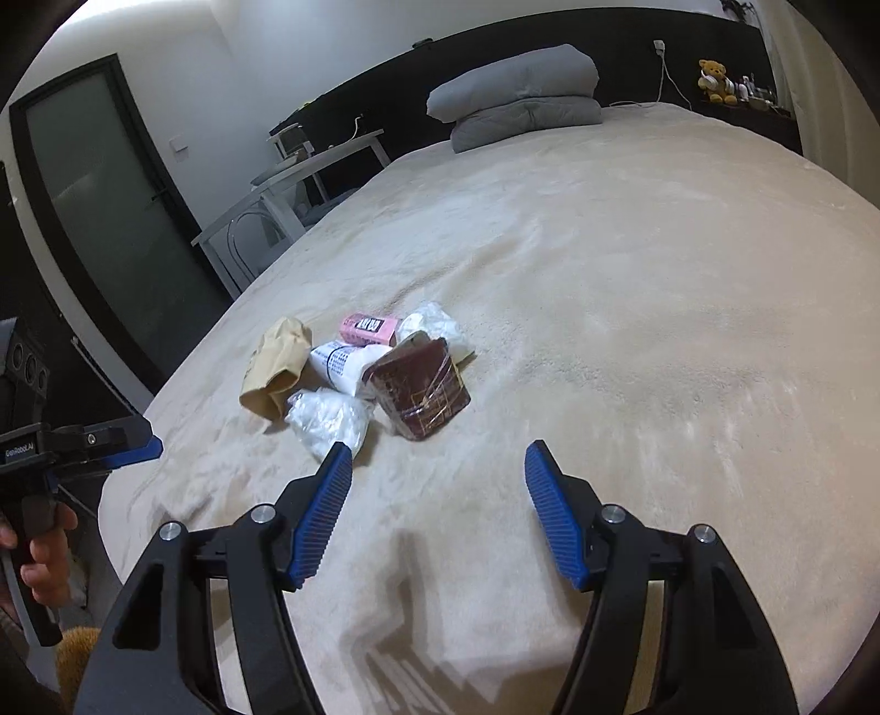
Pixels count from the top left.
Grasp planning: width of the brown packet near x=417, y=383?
2.1 inches

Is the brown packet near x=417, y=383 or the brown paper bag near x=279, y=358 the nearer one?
The brown packet

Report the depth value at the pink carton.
11.2 inches

